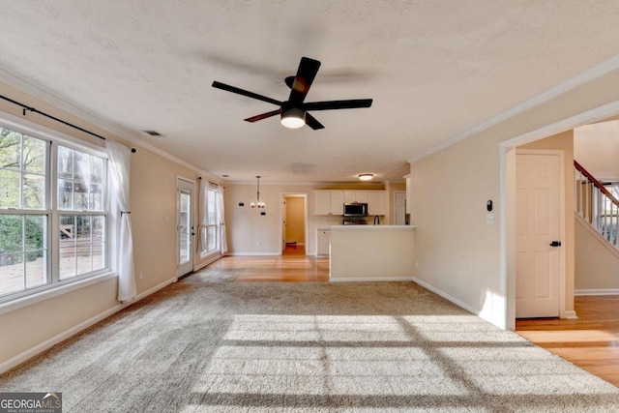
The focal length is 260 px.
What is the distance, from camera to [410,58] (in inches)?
74.0

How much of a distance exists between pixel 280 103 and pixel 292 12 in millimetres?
664

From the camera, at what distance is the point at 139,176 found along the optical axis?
3984 millimetres

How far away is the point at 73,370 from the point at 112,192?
2.10 meters

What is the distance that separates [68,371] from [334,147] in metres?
3.95

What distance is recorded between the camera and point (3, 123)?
7.04ft

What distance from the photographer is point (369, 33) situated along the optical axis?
1.62 meters

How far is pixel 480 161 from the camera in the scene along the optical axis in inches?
130

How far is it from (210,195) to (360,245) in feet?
14.4

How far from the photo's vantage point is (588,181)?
4238mm

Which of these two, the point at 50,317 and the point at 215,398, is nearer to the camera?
the point at 215,398

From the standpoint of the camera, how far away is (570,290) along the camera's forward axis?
3.34 m

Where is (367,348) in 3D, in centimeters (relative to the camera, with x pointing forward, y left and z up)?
(252, -55, -136)

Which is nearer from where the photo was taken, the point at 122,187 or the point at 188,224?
the point at 122,187

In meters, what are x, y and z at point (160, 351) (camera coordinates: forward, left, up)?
(2.45, 1.39, -1.35)

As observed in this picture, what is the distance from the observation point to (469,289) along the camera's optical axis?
3.52 m

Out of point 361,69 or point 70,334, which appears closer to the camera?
point 361,69

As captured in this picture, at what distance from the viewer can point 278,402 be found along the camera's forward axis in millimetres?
1805

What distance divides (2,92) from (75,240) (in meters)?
1.56

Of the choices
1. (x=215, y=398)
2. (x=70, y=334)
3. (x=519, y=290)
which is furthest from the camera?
(x=519, y=290)

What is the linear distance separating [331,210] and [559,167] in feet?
18.6

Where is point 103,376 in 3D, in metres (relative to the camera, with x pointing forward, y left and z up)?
(2.06, 1.61, -1.33)

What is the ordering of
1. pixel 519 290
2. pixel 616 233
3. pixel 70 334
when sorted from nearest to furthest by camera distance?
1. pixel 70 334
2. pixel 519 290
3. pixel 616 233
